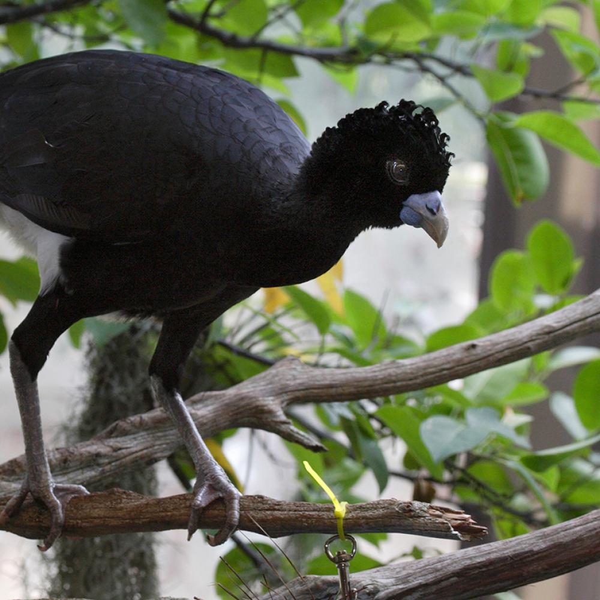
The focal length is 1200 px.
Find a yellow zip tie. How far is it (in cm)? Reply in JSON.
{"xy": [332, 497], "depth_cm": 75.2}
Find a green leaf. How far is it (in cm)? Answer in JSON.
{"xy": [518, 159], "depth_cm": 114.0}
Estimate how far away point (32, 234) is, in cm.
98.1
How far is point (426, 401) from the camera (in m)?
1.220
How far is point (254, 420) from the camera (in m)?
1.009
